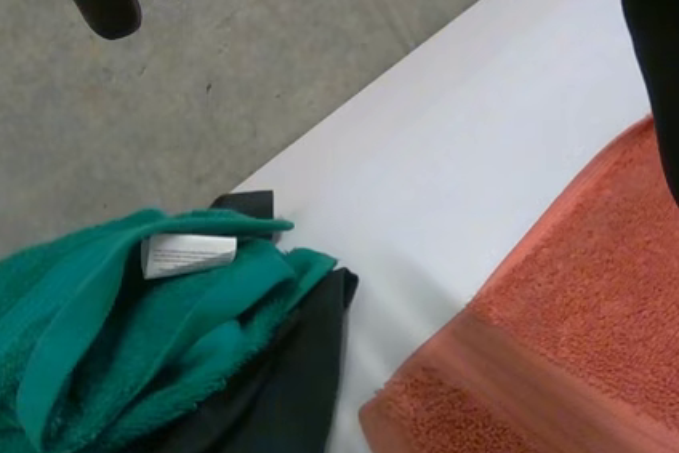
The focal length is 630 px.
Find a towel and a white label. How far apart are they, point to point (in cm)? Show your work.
Towel: at (58, 354), depth ≈ 28.0 cm
White label: at (168, 253), depth ≈ 33.6 cm
Offset in the image plane ≈ 5.1 cm
Depth offset = 33.6 − 28.0 = 5.6 cm
Straight-line distance = √(offset in the image plane² + depth offset²) = √(5.1² + 5.6²) = 7.6 cm
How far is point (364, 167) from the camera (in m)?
0.502
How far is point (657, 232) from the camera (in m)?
0.268
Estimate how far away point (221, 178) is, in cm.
66.8
